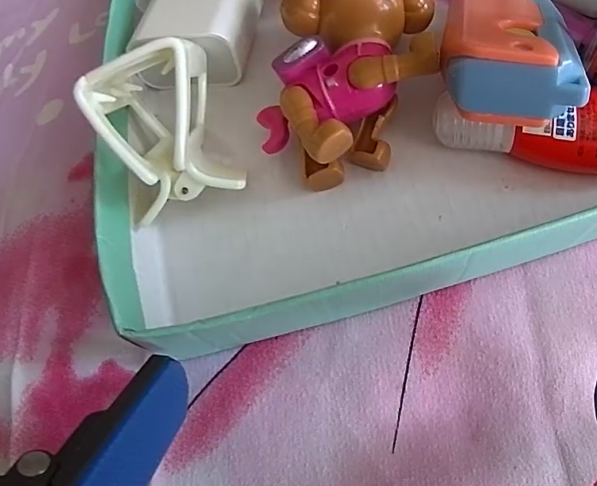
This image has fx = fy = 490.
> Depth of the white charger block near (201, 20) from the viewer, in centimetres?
Approx. 15.3 centimetres.
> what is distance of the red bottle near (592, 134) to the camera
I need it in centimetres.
Approx. 12.3 centimetres.
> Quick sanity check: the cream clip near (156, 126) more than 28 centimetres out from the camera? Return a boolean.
False
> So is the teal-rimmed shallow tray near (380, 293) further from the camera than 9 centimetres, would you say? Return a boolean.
True
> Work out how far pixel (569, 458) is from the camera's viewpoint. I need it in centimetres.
Approx. 10.6 centimetres.
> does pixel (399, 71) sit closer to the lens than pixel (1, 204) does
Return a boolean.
True
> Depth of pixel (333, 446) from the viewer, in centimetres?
Approx. 11.9 centimetres.
